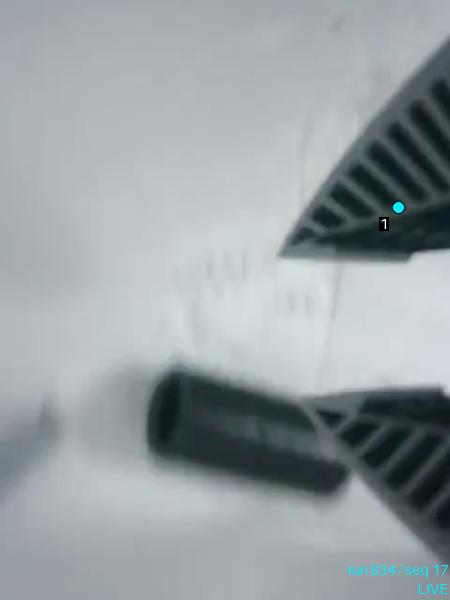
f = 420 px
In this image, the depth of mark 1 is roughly 8 centimeters.
